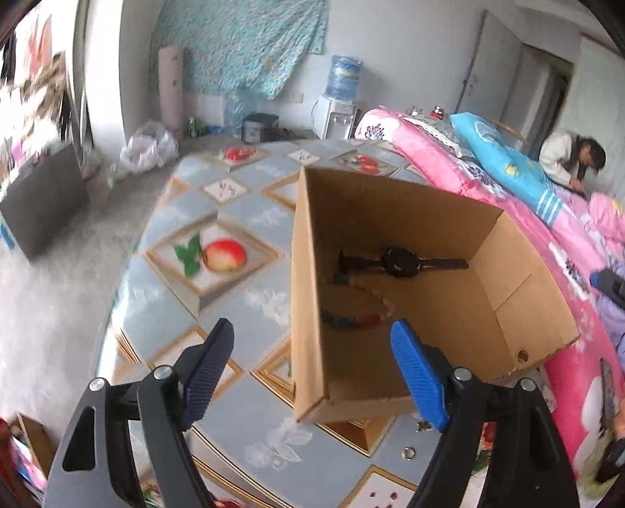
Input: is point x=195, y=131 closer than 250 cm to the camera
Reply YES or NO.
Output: YES
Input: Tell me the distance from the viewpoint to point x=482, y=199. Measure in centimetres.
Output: 48 cm
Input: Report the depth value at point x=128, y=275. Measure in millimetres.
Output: 239 mm
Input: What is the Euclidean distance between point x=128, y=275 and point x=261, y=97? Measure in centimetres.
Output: 196 cm
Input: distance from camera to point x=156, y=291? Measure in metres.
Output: 0.23 m
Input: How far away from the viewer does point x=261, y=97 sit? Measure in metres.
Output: 1.71 m
